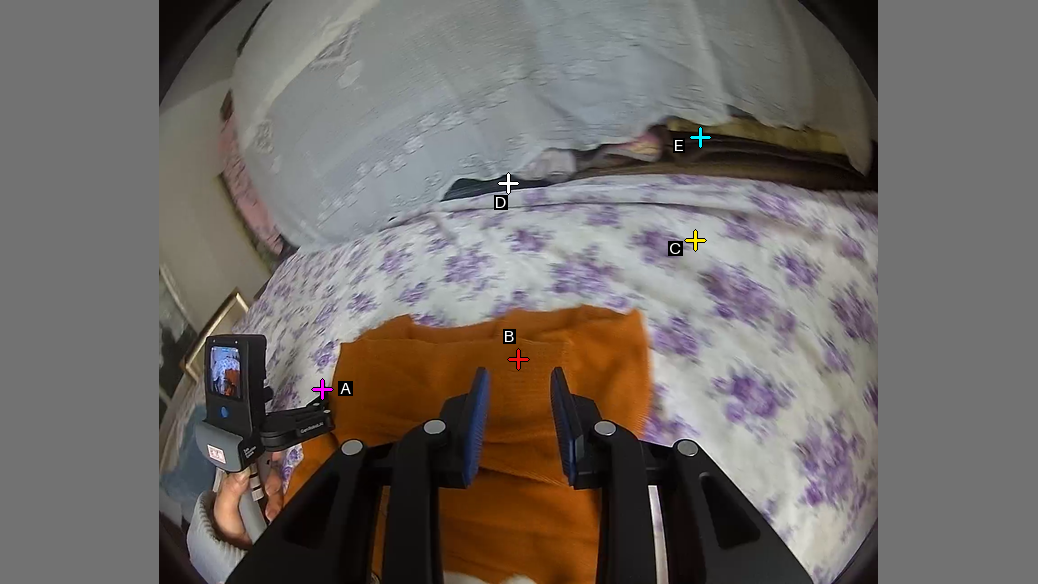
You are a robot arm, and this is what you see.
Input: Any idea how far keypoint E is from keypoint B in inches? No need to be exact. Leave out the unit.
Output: 18
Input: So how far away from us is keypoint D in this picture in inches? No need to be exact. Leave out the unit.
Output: 20
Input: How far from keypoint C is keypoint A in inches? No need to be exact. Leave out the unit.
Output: 18
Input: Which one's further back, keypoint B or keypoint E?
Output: keypoint E
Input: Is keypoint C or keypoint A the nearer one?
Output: keypoint C
